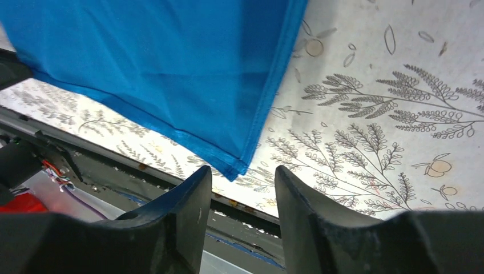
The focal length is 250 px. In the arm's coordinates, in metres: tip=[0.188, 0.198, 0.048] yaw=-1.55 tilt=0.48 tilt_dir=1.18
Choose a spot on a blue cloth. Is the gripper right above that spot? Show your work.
Blue cloth: pixel (178, 61)
Going straight down, the gripper lands at: (268, 131)
Error right in the picture ≈ -0.067 m
Error up in the picture ≈ 0.042 m
Picture right, in the arm's axes = (cos(yaw), sin(yaw)) = (cos(-1.55), sin(-1.55)) = (0.021, -1.000)
Picture up, in the arm's axes = (-sin(yaw), cos(yaw)) = (1.000, 0.021)
Move = error right × picture right + error up × picture up = -0.067 × (0.021, -1.000) + 0.042 × (1.000, 0.021) = (0.041, 0.068) m
Target = tip + move = (0.188, 0.198) + (0.041, 0.068) = (0.229, 0.266) m
Distance to move = √(0.041² + 0.068²) = 0.079 m
Lined up (within 0.02 m)? 0.079 ≥ 0.02, so no
